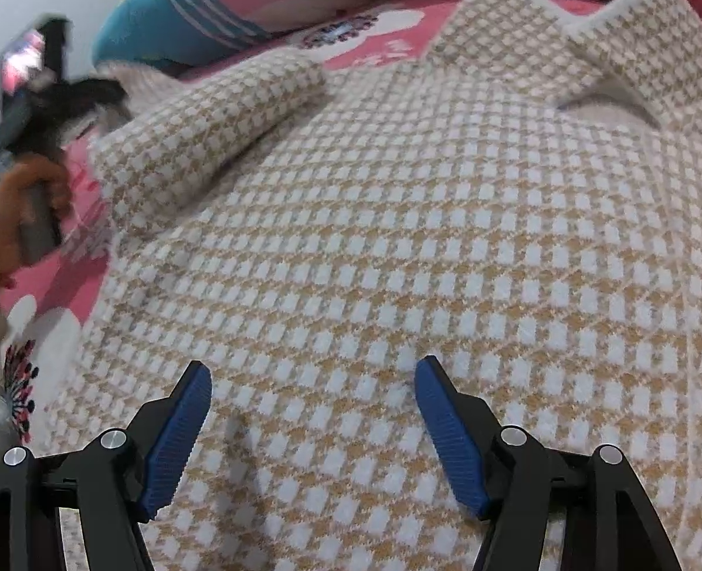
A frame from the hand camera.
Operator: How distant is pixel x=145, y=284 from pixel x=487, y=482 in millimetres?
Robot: 190 mm
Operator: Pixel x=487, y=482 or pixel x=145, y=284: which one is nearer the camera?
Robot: Pixel x=487, y=482
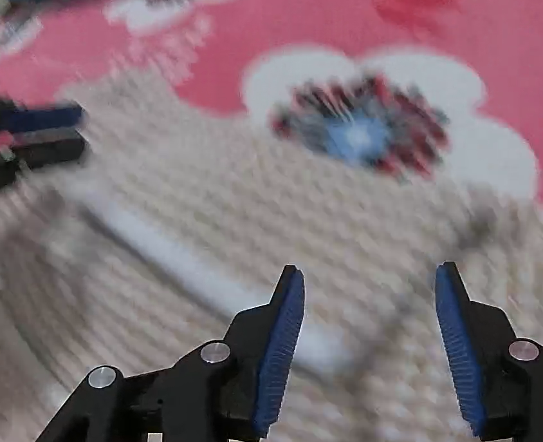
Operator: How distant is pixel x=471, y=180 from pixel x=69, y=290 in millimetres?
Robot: 265 mm
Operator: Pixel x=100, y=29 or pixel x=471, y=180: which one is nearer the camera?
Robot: Pixel x=471, y=180
